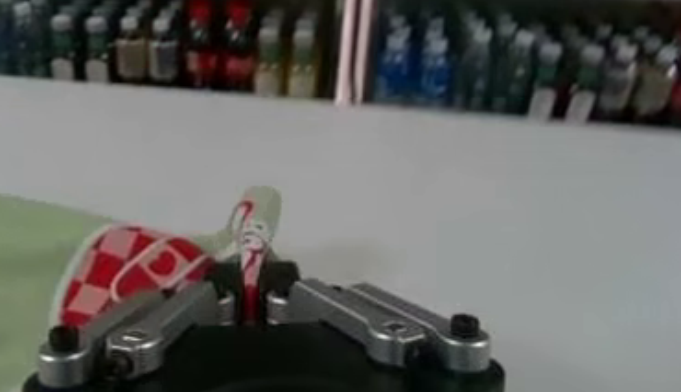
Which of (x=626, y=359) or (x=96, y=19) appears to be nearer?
(x=626, y=359)

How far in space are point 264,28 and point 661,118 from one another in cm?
81.7

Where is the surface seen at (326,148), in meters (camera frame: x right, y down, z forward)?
(-0.009, -0.028, 0.358)

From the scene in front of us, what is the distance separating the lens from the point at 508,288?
0.27 metres

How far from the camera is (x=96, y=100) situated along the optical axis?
15.11 inches

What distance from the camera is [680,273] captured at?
11.54 inches

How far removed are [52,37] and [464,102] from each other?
87.6 centimetres

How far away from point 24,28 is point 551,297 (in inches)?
49.27

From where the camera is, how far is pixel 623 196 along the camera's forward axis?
1.127 ft

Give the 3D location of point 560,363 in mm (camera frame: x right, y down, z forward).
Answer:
(80, 62, 239)

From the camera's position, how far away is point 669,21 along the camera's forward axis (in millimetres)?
1365

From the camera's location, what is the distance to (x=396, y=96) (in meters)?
1.26

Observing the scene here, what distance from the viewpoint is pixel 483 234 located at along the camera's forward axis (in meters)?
0.30

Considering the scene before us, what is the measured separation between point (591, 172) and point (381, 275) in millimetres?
163

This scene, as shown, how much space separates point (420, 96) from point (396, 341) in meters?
1.12

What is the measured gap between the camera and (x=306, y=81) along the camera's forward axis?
1.25 metres

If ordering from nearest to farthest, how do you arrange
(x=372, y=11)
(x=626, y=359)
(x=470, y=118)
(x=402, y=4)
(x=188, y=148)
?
(x=626, y=359) < (x=188, y=148) < (x=470, y=118) < (x=372, y=11) < (x=402, y=4)

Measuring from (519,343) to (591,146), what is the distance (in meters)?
0.19

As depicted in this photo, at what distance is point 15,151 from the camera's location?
32.2 cm

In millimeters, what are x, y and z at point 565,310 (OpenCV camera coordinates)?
(91, 46, 264)

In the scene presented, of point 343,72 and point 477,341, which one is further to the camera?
point 343,72

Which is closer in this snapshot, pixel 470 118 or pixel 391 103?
pixel 470 118

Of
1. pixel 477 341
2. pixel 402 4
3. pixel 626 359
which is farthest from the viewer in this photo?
pixel 402 4
